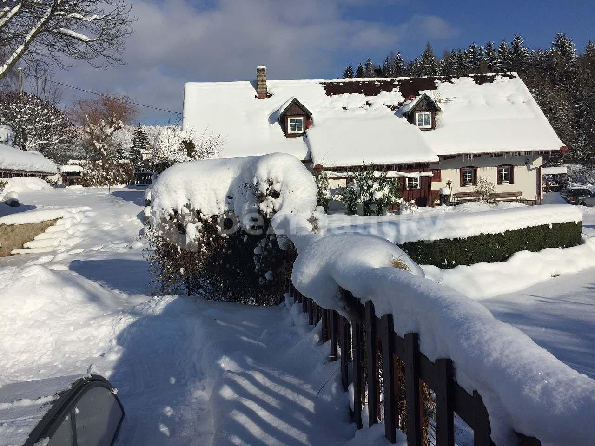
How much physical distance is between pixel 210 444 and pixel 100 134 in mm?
42927

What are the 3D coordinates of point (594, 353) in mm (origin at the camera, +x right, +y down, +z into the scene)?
(4138, 1818, 5551)

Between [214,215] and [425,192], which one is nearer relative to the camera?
[214,215]

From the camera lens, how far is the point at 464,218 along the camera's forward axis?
9.23m

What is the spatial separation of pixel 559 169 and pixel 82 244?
125 ft

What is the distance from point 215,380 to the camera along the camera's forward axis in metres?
4.11

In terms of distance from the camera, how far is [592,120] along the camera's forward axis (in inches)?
1855

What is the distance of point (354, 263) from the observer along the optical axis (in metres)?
2.64

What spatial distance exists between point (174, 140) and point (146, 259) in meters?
6.64

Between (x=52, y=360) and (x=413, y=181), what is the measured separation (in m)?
17.9

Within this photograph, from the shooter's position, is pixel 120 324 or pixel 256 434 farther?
pixel 120 324

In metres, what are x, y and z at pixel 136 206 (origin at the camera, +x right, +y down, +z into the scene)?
(-8.54, -0.88, 21.17)

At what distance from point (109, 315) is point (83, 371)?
60.2 inches

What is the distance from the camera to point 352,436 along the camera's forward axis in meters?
2.81

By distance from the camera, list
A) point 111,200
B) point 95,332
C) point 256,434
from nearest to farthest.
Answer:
1. point 256,434
2. point 95,332
3. point 111,200

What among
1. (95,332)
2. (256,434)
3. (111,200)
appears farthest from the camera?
(111,200)

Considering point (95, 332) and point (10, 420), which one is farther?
point (95, 332)

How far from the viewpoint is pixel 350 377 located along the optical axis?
328cm

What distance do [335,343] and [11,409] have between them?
95.0 inches

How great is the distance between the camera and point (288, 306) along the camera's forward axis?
583cm

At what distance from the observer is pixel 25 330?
6.02 meters

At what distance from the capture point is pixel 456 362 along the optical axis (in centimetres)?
152

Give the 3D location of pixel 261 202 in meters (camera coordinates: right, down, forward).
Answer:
(-0.58, -0.32, 6.34)
